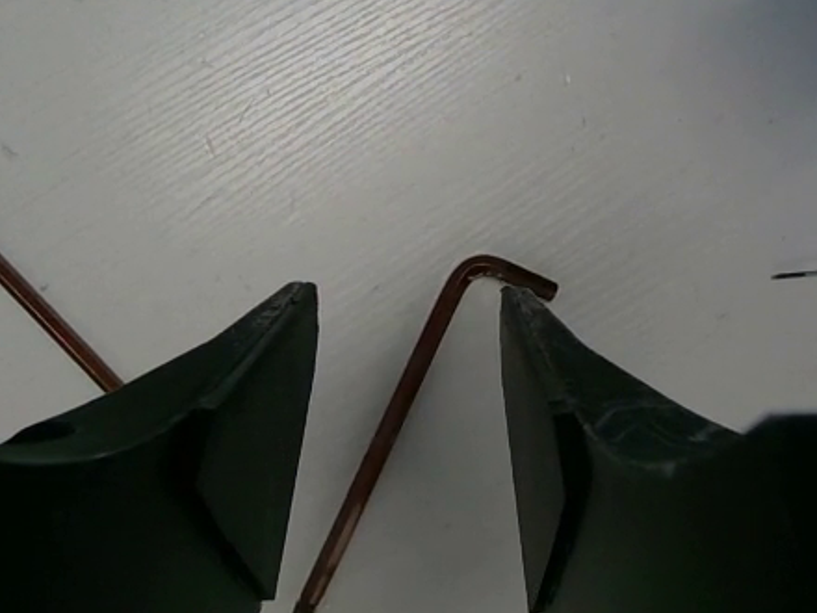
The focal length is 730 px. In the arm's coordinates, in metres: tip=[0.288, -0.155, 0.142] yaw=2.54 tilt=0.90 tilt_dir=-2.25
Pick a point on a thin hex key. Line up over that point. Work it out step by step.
Thin hex key: at (479, 268)
Where the gripper would land: (387, 268)
Offset right in the image ≈ 0.035 m
Offset up in the image ≈ 0.000 m
Image right, in the arm's axes = (cos(yaw), sin(yaw)) = (cos(2.54), sin(2.54)) = (-0.824, 0.566)
Image up, in the arm's axes = (-sin(yaw), cos(yaw)) = (-0.566, -0.824)
Move = offset right * image right + offset up * image up = 0.035 * (-0.824, 0.566) + 0.000 * (-0.566, -0.824) = (-0.029, 0.020) m
Target = tip + move = (0.288, -0.155) + (-0.029, 0.020) = (0.259, -0.135) m
Length of the move = sqrt((-0.029)^2 + 0.020^2) = 0.035 m
Lined up before moving (within 0.02 m)? 0.035 >= 0.02, so no
